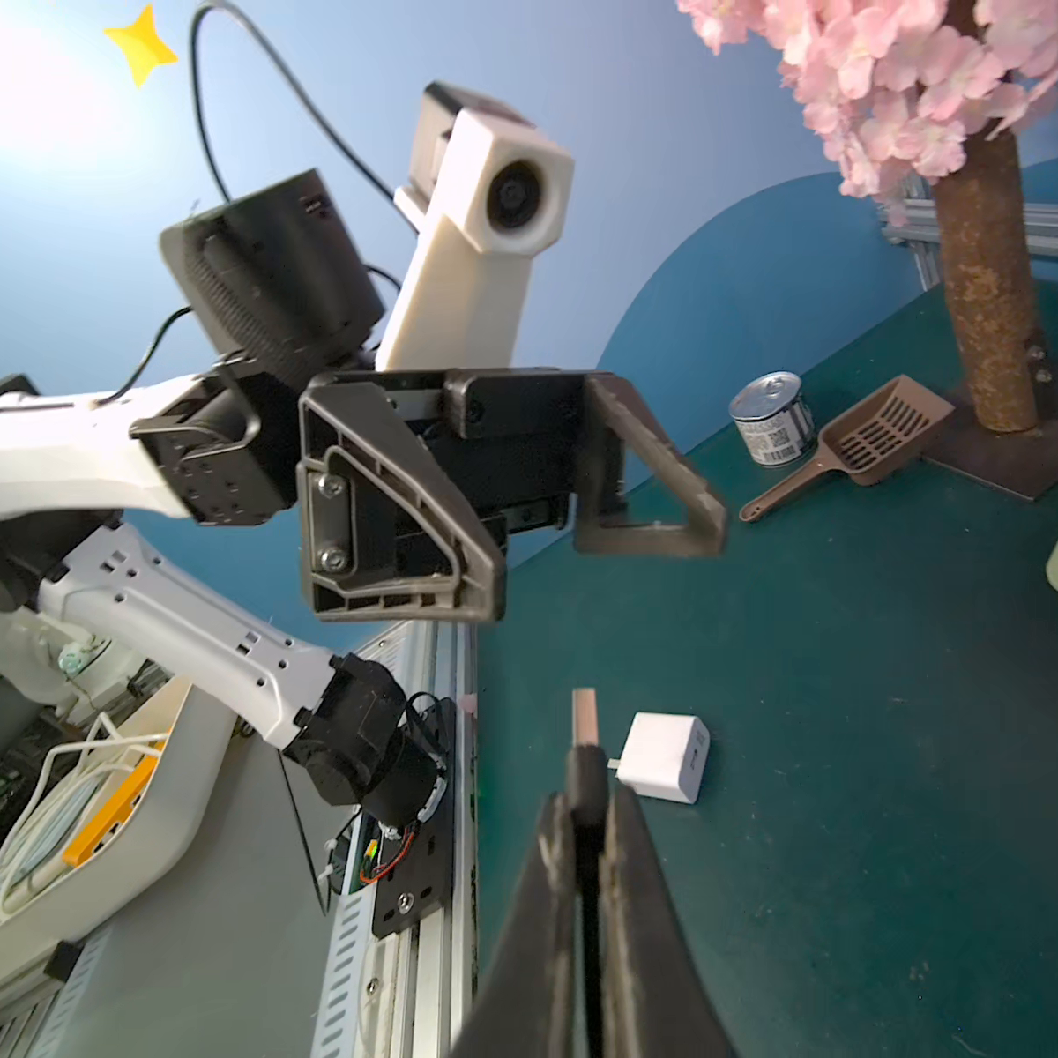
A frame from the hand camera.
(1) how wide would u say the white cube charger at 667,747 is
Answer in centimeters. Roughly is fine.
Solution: Close to 6 cm.
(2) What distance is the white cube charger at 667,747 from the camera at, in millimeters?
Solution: Maybe 418 mm.
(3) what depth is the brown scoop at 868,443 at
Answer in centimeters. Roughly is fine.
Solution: Maybe 58 cm.
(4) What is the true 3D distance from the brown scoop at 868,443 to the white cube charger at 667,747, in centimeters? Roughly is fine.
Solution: My estimate is 35 cm.
